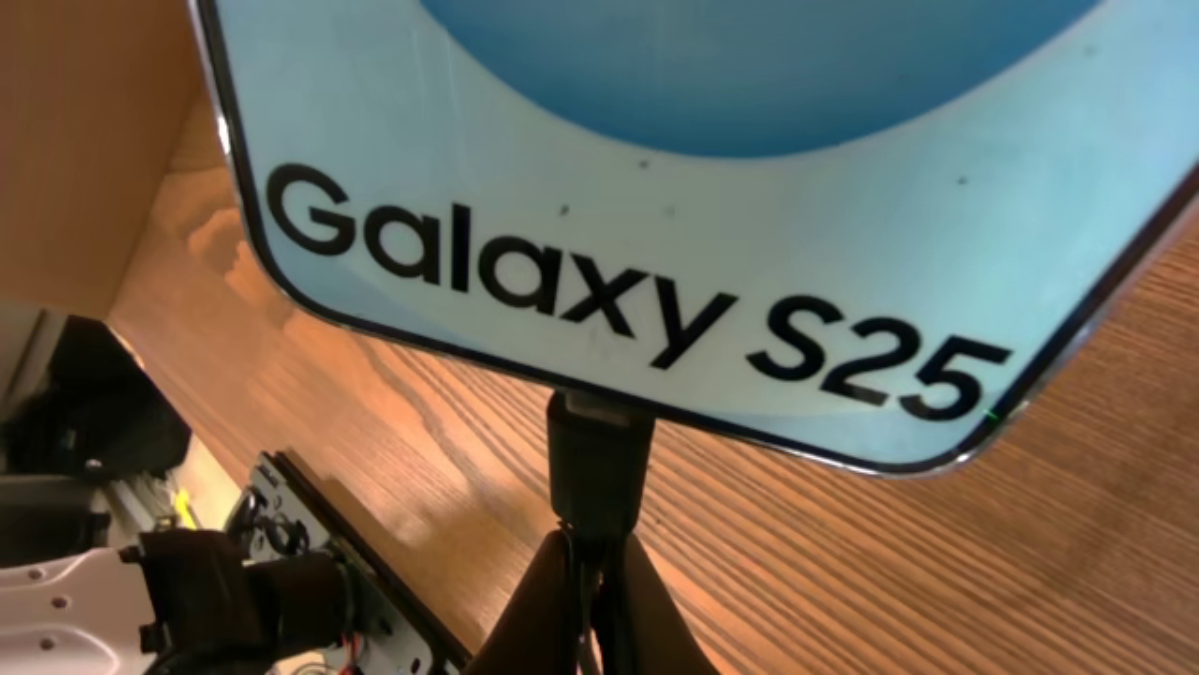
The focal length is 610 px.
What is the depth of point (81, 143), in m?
0.642
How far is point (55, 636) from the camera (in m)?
0.261
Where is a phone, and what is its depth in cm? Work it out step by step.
Location: (776, 218)
Edges: (248, 237), (1168, 237)
Size in the image = 1168 - 248 = 920 px
True size ~ 7.3 cm
Distance from the camera = focal length * true size / size in the image = 610 * 7.3 / 920 = 4.8 cm
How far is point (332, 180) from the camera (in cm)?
5.3
